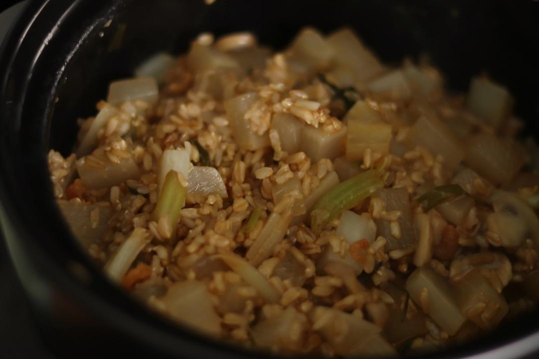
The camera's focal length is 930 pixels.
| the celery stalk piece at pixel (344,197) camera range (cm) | 30.2 |
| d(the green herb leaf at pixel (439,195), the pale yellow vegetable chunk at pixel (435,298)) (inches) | 1.5 |
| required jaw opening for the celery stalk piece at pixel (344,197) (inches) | 0.3 |
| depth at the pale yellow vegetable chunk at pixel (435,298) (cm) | 29.4 |
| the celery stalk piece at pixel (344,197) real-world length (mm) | 27 |
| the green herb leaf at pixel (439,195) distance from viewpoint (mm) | 313 |
